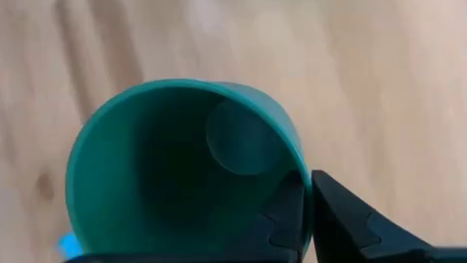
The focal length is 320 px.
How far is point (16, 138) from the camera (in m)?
0.393
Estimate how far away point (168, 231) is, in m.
0.126
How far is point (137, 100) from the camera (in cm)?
10.3
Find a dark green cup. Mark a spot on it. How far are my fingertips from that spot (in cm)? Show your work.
Where the fingertips would meet: pixel (309, 184), depth ≈ 10.9 cm
Dark green cup: pixel (185, 153), depth ≈ 15.5 cm
Forward = object depth − fingertip depth = 15.5 − 10.9 = 4.6 cm
Right of the fingertips ≈ -5.5 cm
Down from the fingertips ≈ -0.7 cm
Straight-line distance = √(forward² + right² + down²) = √(4.6² + (-5.5)² + (-0.7)²) = 7.2 cm
